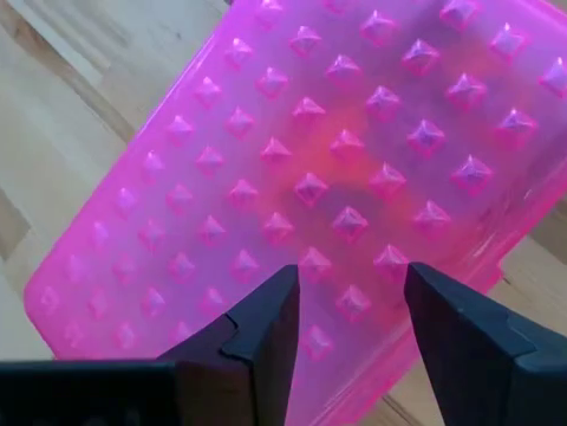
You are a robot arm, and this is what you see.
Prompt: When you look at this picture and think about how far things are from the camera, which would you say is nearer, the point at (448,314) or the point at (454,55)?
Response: the point at (448,314)

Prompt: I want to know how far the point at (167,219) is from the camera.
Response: 151 mm

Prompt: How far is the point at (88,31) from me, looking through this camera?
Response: 235 mm

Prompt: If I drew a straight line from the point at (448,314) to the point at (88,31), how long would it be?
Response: 251 mm

